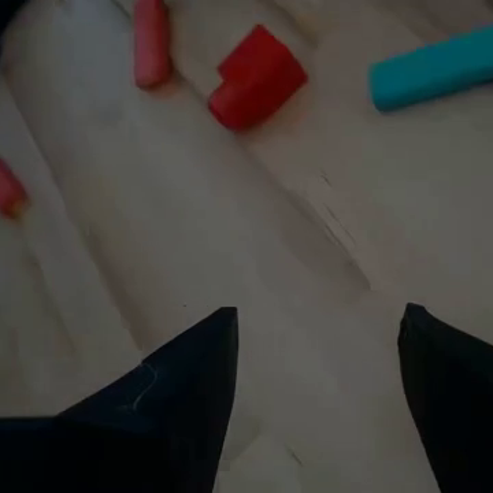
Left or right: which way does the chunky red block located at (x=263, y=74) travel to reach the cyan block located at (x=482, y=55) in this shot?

Right.

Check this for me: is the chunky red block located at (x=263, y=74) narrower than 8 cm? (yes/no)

Yes.

